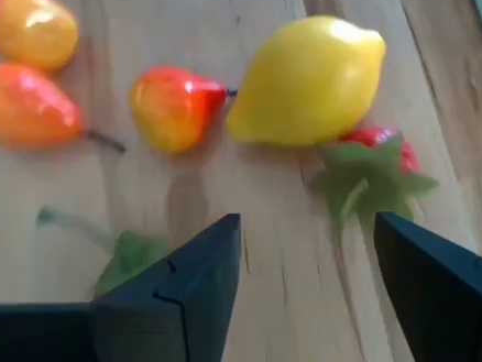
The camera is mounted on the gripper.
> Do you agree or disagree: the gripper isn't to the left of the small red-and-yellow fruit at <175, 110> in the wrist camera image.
Agree
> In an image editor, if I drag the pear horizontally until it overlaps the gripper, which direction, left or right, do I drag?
Right
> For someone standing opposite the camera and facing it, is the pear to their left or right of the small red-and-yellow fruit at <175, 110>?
Right
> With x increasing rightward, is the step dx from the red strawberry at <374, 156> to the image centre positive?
No
